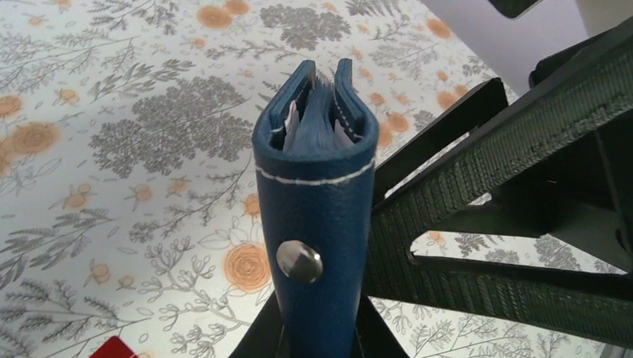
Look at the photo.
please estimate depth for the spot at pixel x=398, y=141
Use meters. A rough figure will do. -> Maybe 0.43 m.
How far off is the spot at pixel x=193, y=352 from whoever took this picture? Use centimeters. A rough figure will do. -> I'd estimate 26 cm.
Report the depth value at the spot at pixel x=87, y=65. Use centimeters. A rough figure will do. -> The depth is 34 cm.
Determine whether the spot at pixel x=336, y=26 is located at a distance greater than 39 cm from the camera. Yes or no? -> yes
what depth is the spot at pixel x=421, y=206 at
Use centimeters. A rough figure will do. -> 8 cm or so.
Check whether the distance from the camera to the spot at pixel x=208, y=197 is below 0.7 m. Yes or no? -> yes
